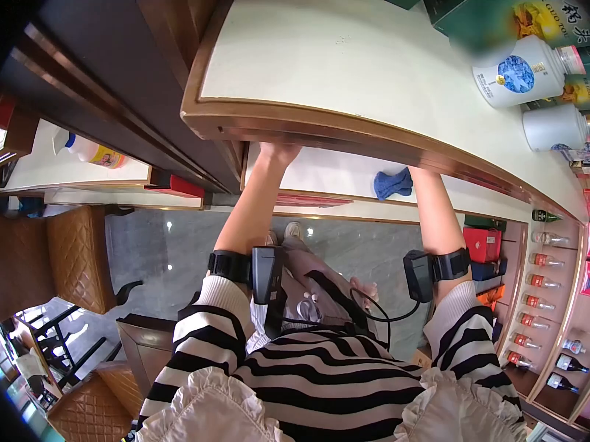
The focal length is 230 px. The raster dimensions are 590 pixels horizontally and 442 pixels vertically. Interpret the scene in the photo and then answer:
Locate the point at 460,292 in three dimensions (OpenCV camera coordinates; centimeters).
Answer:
(20.5, 9.0, 21.7)

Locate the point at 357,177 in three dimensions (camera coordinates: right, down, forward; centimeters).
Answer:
(15.6, -10.9, 54.6)

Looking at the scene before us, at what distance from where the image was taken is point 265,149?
34.0 cm

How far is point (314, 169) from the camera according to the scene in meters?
0.533

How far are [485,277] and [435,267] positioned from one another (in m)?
1.291

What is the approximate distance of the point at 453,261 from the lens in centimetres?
23.0

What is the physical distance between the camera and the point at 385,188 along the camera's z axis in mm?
527

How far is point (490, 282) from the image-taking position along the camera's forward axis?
103.2 centimetres

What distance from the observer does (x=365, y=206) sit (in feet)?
3.493

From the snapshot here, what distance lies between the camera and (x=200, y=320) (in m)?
0.202

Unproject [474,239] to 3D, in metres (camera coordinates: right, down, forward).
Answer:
(1.153, 0.117, 1.119)

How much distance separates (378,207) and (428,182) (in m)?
0.880

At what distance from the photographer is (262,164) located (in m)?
0.333

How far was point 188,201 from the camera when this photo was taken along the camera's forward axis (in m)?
0.945
